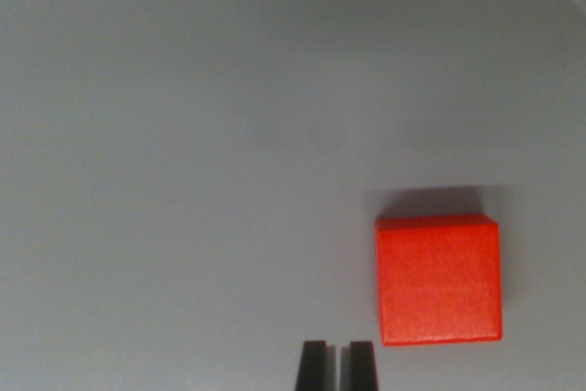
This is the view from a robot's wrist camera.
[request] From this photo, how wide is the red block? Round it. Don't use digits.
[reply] Four centimetres
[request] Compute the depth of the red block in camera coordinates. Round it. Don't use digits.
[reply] Twenty-four centimetres
